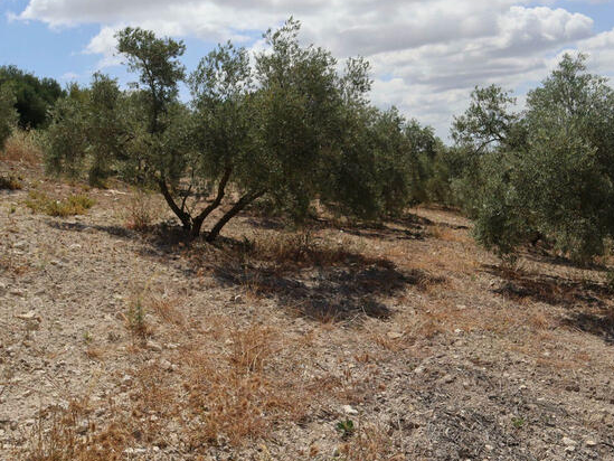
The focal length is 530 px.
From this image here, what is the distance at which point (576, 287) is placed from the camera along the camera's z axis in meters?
14.0

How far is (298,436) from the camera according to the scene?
5.47 metres

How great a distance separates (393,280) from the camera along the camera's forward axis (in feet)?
41.0

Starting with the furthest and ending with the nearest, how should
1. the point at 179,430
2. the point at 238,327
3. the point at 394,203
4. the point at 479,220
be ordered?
the point at 394,203 → the point at 479,220 → the point at 238,327 → the point at 179,430

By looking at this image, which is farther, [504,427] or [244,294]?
[244,294]

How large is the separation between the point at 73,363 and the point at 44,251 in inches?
186

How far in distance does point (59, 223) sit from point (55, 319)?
6316mm

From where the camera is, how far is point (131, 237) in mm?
13151

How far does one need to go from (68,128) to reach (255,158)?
5754 millimetres

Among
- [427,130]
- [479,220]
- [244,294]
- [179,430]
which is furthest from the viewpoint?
[427,130]

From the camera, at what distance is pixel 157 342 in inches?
290

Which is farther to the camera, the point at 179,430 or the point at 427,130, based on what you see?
the point at 427,130

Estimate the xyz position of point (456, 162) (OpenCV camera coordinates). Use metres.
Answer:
(5.62, -2.54, 19.21)

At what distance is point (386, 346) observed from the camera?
820 cm

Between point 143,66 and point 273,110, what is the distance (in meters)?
3.89

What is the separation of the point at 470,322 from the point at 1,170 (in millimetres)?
17087

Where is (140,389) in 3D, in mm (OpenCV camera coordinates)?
(-1819, 1752, 6037)

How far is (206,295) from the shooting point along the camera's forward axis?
984cm

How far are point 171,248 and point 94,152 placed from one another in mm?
3552

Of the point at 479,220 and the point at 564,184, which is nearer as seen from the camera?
the point at 564,184

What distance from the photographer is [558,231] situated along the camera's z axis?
37.0ft

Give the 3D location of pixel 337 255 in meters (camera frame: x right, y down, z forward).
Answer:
(0.84, 0.68, 14.33)

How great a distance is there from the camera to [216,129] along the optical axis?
12094 millimetres
